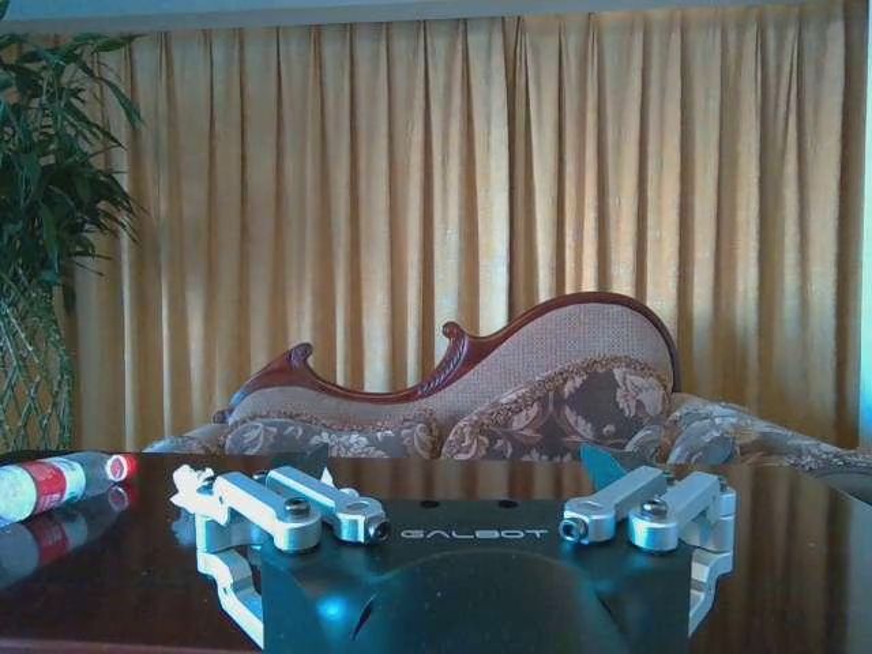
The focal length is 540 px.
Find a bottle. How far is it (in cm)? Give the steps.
Pixel: (34, 487)
Endpoints: (61, 456), (70, 502)
Span in pixels = √((70 - 61)² + (502 - 456)²) = 47 px
Actual span ≈ 5.2 cm
Distance from the camera = focal length · actual span / span in pixels = 540 · 5.2 / 47 = 59.7 cm
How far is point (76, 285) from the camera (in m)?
2.612
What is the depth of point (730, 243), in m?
2.426
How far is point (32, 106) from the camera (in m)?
2.000
